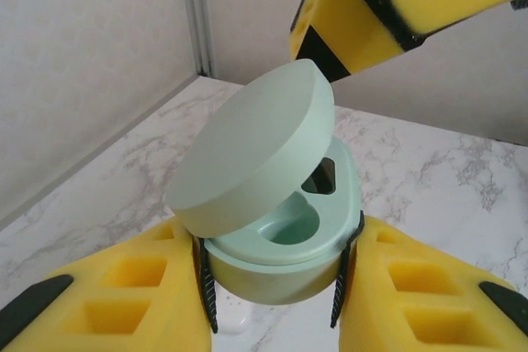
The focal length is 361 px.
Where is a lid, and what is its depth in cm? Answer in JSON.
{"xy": [256, 150], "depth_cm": 7.4}
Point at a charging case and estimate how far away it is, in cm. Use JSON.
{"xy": [273, 264], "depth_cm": 7.3}
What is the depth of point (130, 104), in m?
0.719
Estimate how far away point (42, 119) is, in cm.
54.8
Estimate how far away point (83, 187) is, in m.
0.557
